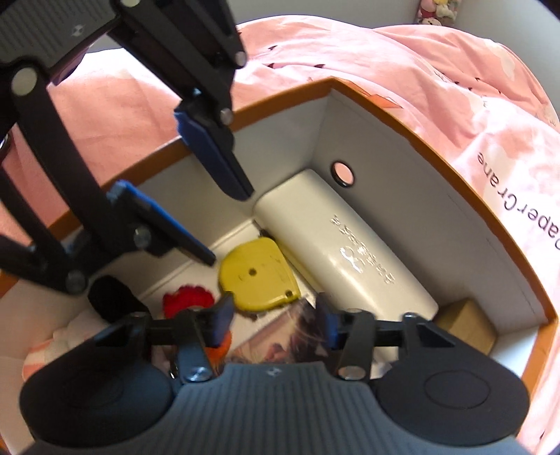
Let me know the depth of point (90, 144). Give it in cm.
15.2
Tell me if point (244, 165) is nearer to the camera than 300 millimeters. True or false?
True.
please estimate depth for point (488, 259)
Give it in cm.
11.9
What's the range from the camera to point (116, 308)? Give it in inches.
4.9
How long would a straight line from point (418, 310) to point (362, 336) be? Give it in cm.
12.0
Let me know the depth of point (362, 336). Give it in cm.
7.5
